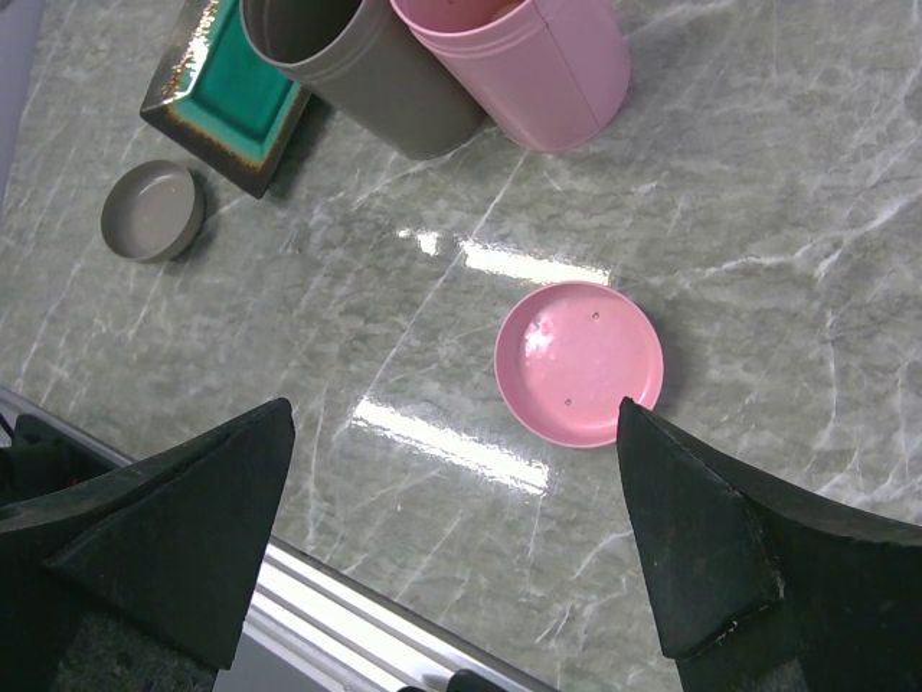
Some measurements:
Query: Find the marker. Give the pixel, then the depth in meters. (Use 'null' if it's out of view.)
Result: null
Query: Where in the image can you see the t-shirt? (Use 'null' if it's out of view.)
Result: null
Query: How wide is the grey lid, so I know how far to open the claw? (Use 'null' if it's out of view.)
Result: About 0.111 m, judging by the image.
